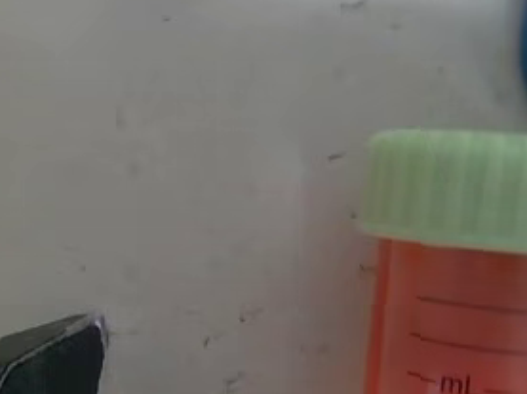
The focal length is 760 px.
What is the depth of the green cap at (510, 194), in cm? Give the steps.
Physical size ≈ 1.3 cm
Endpoints: (506, 250), (516, 136)
Size in pixels = √((516 − 506)² + (250 − 136)²) = 114 px
Distance = focal length × physical size ÷ size in pixels = 760 × 1.3 ÷ 114 = 8.7 cm
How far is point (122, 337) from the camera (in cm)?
10.6
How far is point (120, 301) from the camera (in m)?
0.105
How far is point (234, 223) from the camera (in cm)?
10.6
